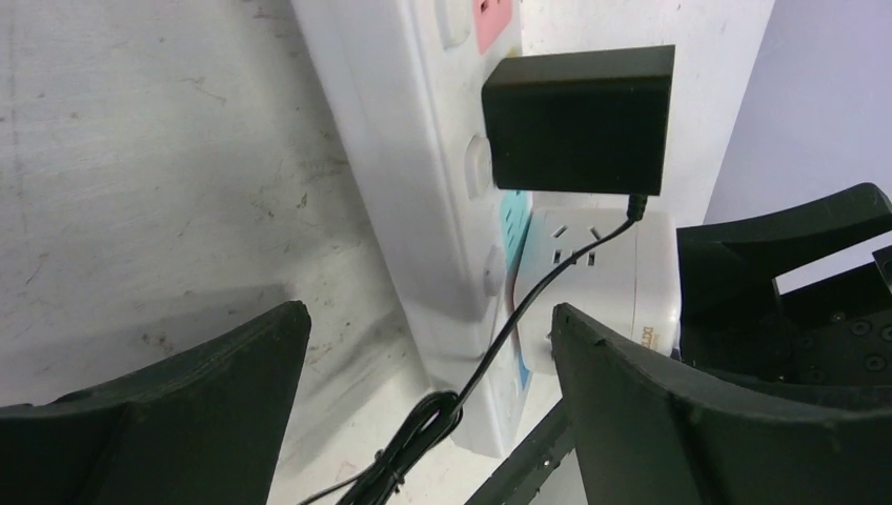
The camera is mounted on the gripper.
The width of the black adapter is 47 mm.
